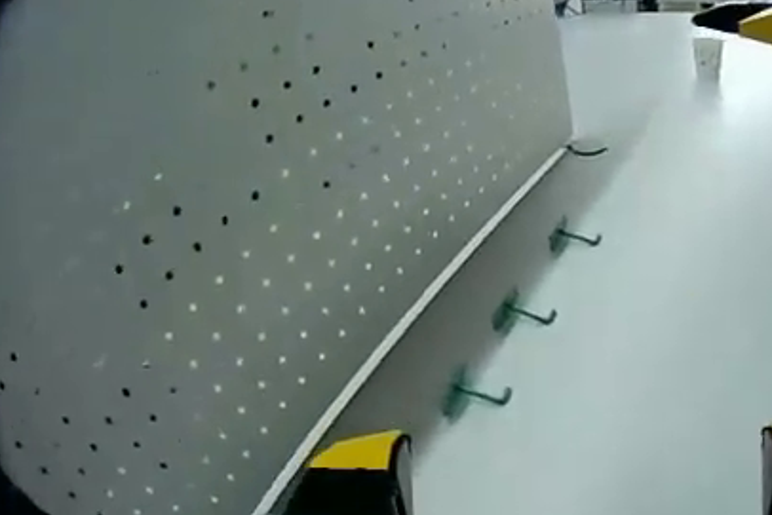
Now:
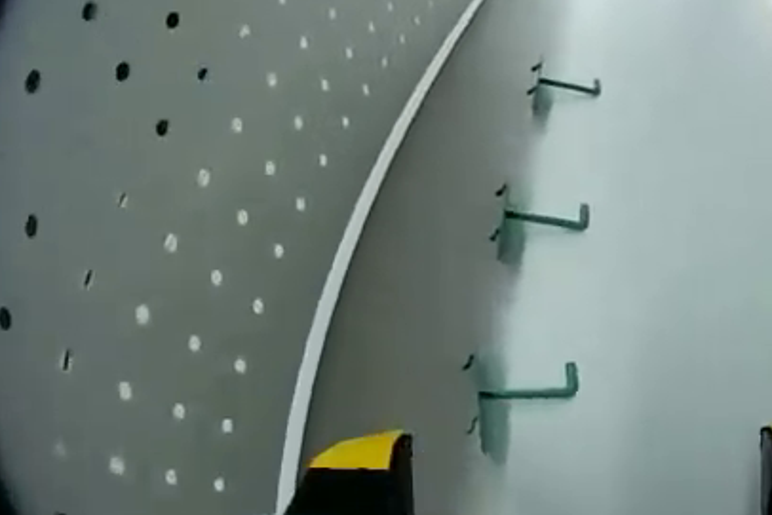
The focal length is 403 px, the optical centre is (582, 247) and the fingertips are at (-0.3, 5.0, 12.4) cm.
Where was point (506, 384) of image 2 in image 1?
[471, 387]
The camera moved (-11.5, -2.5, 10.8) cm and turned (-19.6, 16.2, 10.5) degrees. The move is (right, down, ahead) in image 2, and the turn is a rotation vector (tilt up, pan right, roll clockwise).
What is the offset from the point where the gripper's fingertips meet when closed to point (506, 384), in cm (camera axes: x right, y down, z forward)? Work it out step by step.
Match in image 1: (471, 387)
Lens distortion: small
With the camera's turn undone = (471, 387) rotated by (19.6, -16.2, -10.5) degrees = (365, 280)
Disparity in x = 365 − 506 = -141 px
Pixels from centre = 365 − 582 = -217 px
Depth = (focal length × move right − pixels from centre × move ahead) ÷ disparity = (403 × (-11.5) − (-217) × 10.8) ÷ (-141) = (-4634.5 − (-2343.6)) ÷ (-141) = -2290.9 ÷ (-141) = 16.2 cm
Right of the camera ≈ -3.3 cm
Down from the camera ≈ 5.8 cm
Offset = (right, down, depth) − fingertips = (-3.3, 5.8, 16.2) − (-0.3, 5.0, 12.4) = (-3.0, 0.8, 3.8) cm
Is that point where the fingertips would close? no
